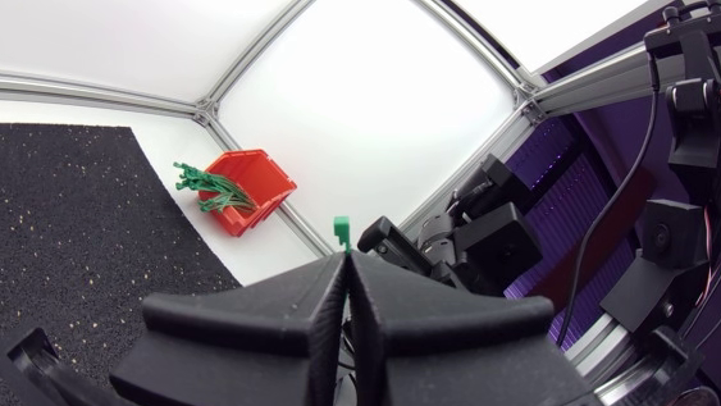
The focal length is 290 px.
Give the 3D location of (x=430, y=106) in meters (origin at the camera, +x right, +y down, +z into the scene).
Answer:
(0.199, -0.265, 0.764)

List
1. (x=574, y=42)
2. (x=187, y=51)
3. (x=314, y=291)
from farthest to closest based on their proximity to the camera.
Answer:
1. (x=187, y=51)
2. (x=574, y=42)
3. (x=314, y=291)

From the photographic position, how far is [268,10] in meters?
0.698

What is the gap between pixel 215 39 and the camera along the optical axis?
63.6 centimetres

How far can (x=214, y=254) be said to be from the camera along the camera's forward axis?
477 millimetres

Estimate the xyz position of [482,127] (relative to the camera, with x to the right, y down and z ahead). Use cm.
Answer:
(34.9, -20.9, 75.6)

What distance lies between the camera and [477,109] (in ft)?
2.459

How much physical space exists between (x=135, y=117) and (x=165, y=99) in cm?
14.1

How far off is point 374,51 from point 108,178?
73.6 cm

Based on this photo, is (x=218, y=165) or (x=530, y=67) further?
(x=530, y=67)

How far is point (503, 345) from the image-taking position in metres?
0.041

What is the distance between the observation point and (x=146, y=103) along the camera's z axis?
1.836ft

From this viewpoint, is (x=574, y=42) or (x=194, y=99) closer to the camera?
(x=574, y=42)

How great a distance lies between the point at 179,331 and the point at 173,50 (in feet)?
2.562

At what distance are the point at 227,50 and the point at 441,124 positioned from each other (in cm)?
66.9

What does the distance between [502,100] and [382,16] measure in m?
0.435

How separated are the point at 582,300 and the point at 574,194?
1.057 metres

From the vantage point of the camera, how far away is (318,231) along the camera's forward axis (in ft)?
2.840

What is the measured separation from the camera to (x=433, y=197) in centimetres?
76.8

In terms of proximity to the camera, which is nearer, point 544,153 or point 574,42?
point 574,42

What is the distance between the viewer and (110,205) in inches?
12.94

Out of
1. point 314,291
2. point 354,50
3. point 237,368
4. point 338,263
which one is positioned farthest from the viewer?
point 354,50

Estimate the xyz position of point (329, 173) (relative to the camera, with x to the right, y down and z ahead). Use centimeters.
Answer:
(-8.9, -8.5, 83.2)
